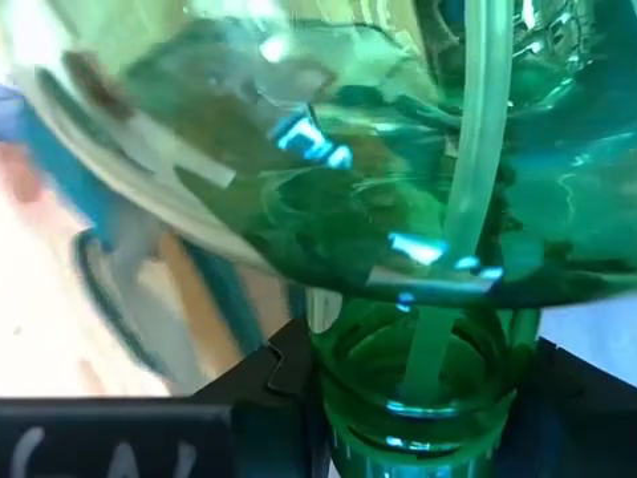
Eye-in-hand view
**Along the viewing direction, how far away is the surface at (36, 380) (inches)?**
10.1 in

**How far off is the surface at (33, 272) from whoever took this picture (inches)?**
9.9 in

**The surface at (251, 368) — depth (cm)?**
6.8 cm

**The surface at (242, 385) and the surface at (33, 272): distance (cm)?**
23.9 cm

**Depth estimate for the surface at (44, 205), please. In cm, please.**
24.9 cm

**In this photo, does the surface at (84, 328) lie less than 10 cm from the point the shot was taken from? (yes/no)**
no

